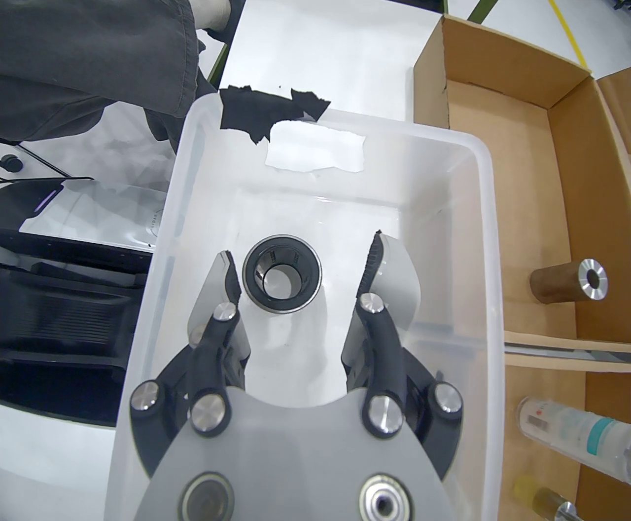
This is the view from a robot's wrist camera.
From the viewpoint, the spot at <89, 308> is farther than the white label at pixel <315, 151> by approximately 11.0 inches.
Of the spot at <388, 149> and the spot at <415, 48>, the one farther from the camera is the spot at <415, 48>.
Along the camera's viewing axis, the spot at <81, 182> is 17.8 inches out.
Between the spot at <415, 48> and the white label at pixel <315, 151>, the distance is 10.8 inches.
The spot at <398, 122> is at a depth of 5.9 inches.
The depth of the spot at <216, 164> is 8.2 inches.
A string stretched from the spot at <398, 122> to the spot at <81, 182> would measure 23.7 inches.
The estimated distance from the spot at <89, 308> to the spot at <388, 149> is 24.1 inches.
